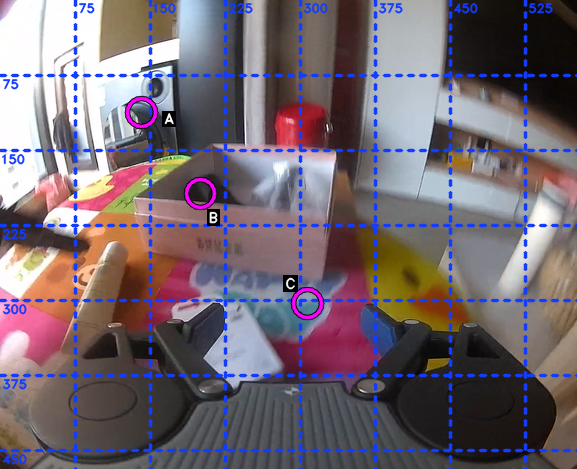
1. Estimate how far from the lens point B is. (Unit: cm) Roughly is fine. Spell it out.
Thirty-one centimetres.
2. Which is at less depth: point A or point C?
Point C.
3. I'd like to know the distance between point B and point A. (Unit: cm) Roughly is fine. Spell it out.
One hundred seventeen centimetres.
